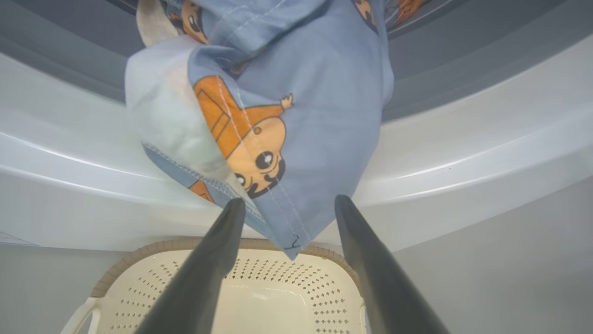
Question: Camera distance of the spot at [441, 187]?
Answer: 17.4 cm

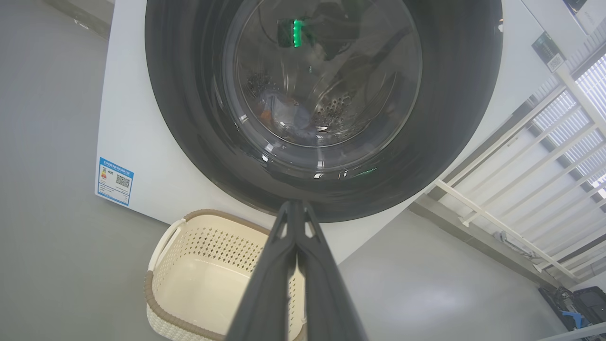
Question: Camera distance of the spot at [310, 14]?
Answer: 31.6 cm

